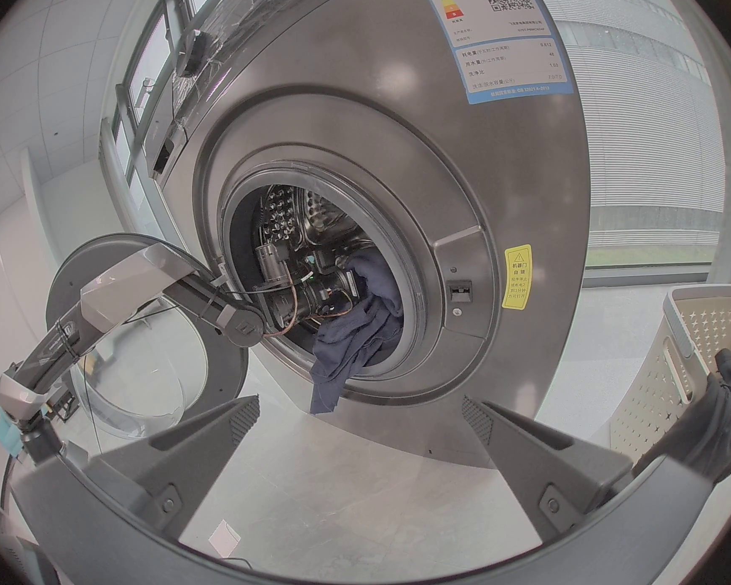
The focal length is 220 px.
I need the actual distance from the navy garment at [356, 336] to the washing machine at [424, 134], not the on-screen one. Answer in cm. 26.1
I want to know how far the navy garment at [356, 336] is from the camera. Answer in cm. 31.5
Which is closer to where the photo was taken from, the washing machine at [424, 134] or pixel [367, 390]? washing machine at [424, 134]
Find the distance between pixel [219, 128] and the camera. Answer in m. 0.177
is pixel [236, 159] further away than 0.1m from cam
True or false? true
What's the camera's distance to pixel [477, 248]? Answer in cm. 15.1
